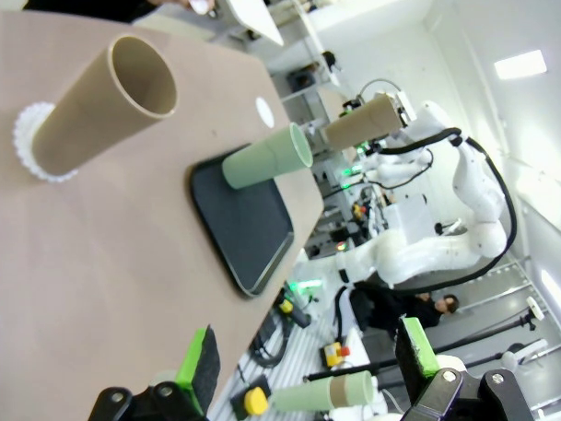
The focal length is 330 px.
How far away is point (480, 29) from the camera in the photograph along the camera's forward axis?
9.623 ft

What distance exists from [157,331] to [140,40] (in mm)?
325

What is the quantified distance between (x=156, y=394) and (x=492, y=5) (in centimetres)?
390.6

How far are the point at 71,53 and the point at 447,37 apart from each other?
4.791 metres

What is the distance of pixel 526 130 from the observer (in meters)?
2.967

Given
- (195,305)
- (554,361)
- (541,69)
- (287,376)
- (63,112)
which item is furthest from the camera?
(554,361)

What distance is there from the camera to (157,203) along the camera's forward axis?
0.451 meters

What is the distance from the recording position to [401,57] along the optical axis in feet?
13.872

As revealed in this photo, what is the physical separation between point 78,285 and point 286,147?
39.9cm

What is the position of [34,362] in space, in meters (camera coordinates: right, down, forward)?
(-0.222, 0.136, 0.221)

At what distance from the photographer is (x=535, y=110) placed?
2641mm

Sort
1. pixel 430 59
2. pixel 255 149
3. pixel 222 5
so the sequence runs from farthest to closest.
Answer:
pixel 430 59 > pixel 222 5 > pixel 255 149

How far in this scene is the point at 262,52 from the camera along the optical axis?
3.780 meters

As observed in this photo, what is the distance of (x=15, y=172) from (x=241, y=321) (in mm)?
414

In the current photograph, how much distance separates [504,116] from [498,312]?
2.475 m

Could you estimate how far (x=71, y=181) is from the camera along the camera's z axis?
326mm

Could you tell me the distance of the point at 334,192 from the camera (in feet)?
8.114

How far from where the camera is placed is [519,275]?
3.850 metres

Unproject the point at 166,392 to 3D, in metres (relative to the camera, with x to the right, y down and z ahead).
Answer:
(-0.036, 0.057, 0.091)

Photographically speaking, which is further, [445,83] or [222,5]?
[445,83]

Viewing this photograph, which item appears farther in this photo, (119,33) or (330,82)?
(330,82)

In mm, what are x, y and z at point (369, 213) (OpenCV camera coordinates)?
(765, 22, 2806)

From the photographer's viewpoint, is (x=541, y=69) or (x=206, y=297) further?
(x=541, y=69)
